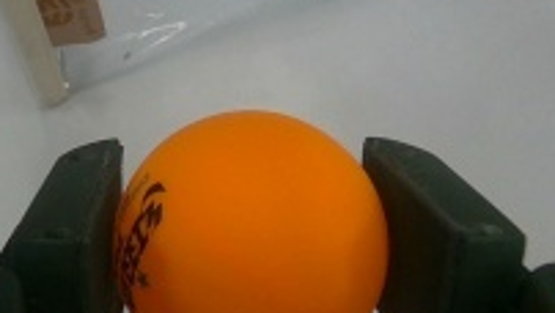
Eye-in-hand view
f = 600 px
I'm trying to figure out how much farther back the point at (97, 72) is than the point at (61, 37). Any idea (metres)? about 0.029 m
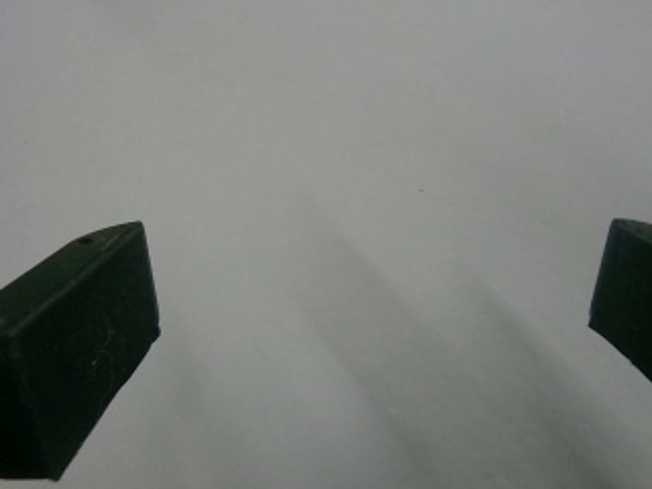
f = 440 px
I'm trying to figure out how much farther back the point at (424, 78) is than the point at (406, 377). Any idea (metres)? about 0.048 m
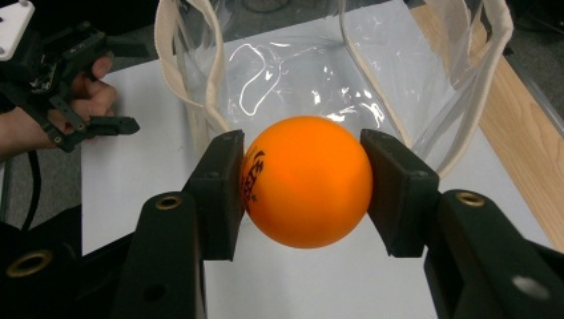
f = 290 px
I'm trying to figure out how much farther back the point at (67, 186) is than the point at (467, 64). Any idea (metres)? about 0.973 m
